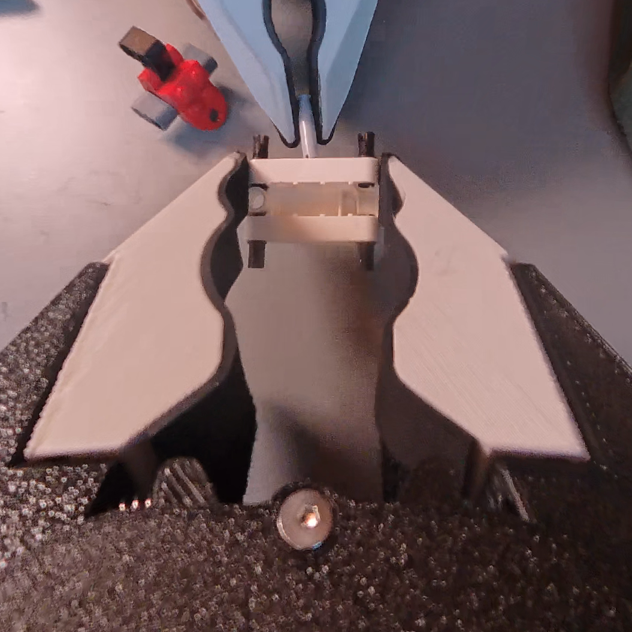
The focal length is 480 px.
Prompt: Let me check the distance from the point at <374, 295> to the point at <251, 301>. Measure in cm. Return JSON.
Response: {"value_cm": 4.1}

Prompt: hey which is further back, the point at <428, 102> or the point at <320, 189>
Return JSON.
Response: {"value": "point at <428, 102>"}

Prompt: Estimate the distance from the camera to the point at <374, 295>. Measure in cm. Return JSON.
Response: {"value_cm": 16.2}

Prompt: What's the range from the camera to the point at <251, 301>, in cm? Return JSON.
Response: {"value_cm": 16.3}

